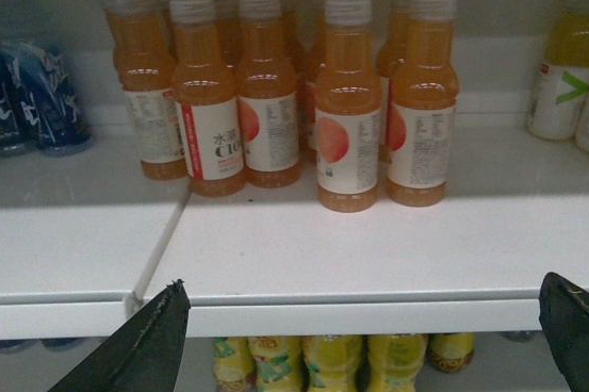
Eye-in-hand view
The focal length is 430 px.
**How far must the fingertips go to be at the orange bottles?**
0.302 m

